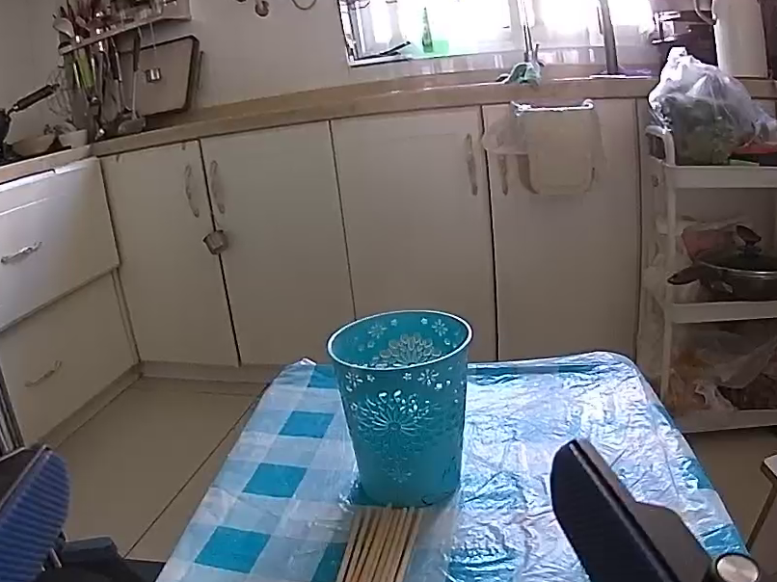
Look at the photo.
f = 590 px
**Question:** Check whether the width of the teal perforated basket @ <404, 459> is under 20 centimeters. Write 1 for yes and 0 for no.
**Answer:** 1

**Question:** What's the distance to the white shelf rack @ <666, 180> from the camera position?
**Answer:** 97.8 centimeters

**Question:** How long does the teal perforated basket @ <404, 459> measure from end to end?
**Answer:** 19.3 centimeters

